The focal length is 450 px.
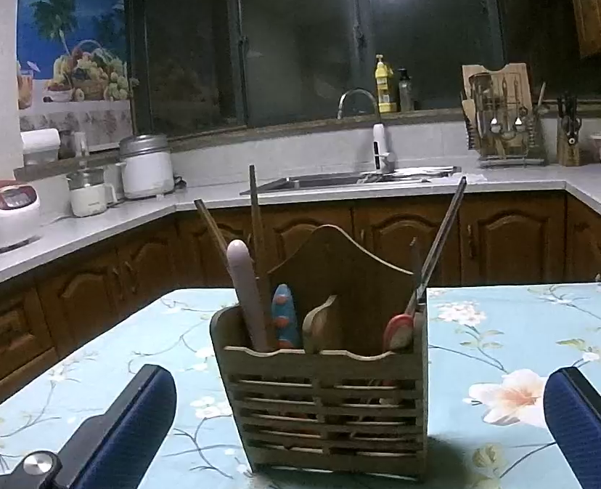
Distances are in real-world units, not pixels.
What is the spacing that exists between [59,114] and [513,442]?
2226mm

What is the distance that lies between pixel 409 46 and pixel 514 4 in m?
0.551

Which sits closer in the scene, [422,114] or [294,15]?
[422,114]

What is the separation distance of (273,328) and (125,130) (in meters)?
2.358

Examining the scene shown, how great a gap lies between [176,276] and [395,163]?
103.7 cm

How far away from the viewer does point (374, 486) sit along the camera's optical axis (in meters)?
0.298

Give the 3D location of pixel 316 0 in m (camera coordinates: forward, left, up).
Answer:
(2.031, -0.049, 1.233)

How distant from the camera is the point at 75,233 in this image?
1.356 meters

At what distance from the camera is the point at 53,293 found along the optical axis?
1156 mm

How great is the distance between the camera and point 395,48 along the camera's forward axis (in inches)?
76.64

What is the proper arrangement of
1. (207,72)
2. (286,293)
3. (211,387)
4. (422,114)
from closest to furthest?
1. (286,293)
2. (211,387)
3. (422,114)
4. (207,72)

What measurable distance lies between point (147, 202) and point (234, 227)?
18.57 inches

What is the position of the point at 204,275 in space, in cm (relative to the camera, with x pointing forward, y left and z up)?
(174.3, 38.1, -12.0)

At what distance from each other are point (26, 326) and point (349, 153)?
1498 mm

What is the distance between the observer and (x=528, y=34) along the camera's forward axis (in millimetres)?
1691

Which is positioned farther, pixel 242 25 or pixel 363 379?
pixel 242 25

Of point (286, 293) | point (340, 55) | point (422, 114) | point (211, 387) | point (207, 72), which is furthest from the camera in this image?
point (207, 72)

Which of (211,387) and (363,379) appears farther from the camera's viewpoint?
(211,387)

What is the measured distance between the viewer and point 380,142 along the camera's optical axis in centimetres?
180.2

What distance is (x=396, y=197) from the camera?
4.687 ft

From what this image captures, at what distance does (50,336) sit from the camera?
1129 mm

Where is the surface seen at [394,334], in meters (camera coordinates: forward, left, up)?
(0.272, -0.058, -0.057)

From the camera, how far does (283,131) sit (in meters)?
2.077
